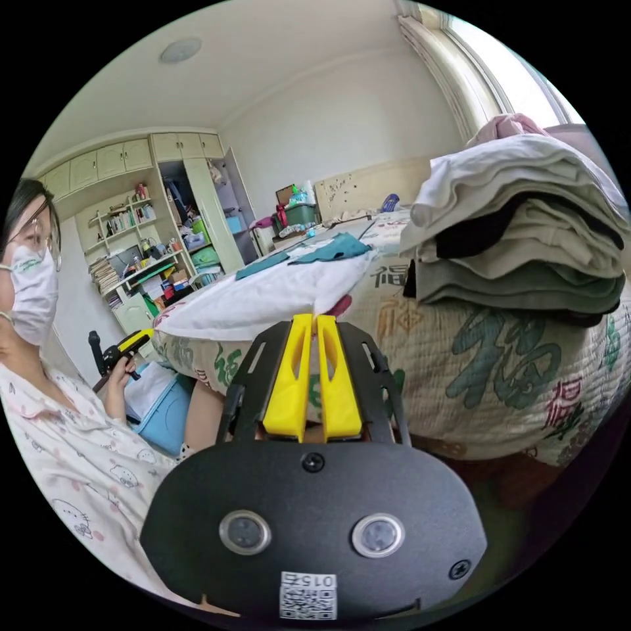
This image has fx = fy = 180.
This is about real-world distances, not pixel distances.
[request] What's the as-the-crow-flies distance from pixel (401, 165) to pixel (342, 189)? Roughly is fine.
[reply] Around 1.1 m.
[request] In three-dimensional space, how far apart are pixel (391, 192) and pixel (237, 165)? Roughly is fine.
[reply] Somewhere around 3.2 m.
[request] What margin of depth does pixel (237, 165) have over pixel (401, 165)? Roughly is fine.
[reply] Pixel (237, 165) sits 0.9 m further back.
